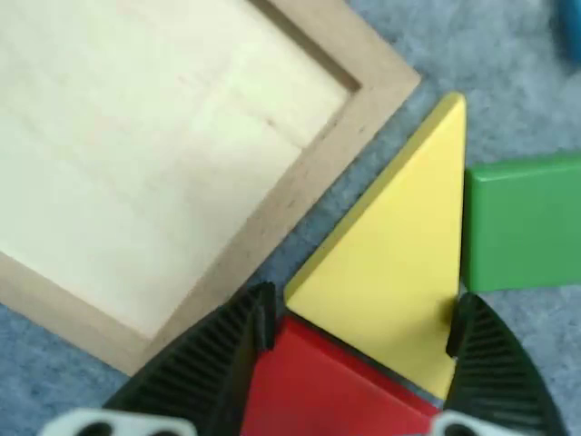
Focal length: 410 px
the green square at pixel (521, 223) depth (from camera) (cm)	10.5
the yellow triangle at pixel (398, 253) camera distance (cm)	11.1
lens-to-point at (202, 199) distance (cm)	11.4
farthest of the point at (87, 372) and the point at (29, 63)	point at (87, 372)
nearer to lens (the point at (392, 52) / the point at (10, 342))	point at (392, 52)
